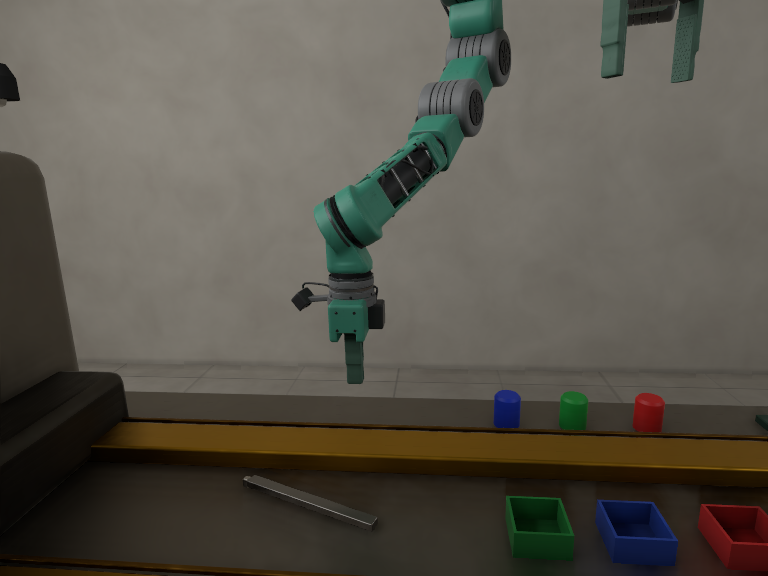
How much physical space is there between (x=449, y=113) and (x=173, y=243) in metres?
2.64

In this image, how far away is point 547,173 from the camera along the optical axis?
280.2cm

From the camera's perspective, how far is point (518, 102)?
8.952 ft

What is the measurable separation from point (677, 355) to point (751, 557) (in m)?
2.82

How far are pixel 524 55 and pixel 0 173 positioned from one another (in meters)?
2.58

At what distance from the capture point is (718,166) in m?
2.71

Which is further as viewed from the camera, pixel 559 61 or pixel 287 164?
pixel 287 164

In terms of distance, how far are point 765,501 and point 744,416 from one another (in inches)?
9.16

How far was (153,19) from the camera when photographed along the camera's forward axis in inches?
110.66

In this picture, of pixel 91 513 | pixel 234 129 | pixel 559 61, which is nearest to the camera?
pixel 91 513

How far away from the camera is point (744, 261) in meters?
2.81

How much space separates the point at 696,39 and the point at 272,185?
2611 millimetres

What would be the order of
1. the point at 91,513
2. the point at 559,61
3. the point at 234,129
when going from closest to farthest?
the point at 91,513 → the point at 559,61 → the point at 234,129

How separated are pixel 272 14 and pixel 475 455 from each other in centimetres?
277.8

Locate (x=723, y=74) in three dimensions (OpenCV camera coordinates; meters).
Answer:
(1.735, -1.091, 2.600)

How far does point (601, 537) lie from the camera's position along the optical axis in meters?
0.56

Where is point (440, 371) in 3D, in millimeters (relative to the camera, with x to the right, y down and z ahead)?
(345, 510, 3106)

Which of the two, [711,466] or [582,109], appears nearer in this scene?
[711,466]

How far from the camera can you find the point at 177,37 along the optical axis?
2.82 meters

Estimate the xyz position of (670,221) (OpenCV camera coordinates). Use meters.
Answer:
(1.577, -0.366, 2.799)

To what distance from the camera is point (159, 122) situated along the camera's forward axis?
2946 millimetres

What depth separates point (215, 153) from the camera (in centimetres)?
295.7

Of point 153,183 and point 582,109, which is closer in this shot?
point 582,109
